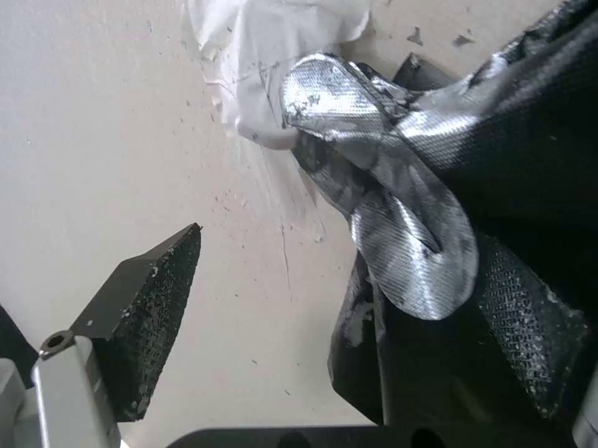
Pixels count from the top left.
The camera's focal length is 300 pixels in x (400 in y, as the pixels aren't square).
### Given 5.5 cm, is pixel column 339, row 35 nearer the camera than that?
no

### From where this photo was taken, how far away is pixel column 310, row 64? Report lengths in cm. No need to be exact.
12 cm

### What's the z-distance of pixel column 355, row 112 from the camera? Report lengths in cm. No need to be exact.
11 cm

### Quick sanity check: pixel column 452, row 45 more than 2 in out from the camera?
yes

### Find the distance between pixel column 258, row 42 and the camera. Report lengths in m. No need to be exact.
0.14 m

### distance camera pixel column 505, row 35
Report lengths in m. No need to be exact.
0.10 m

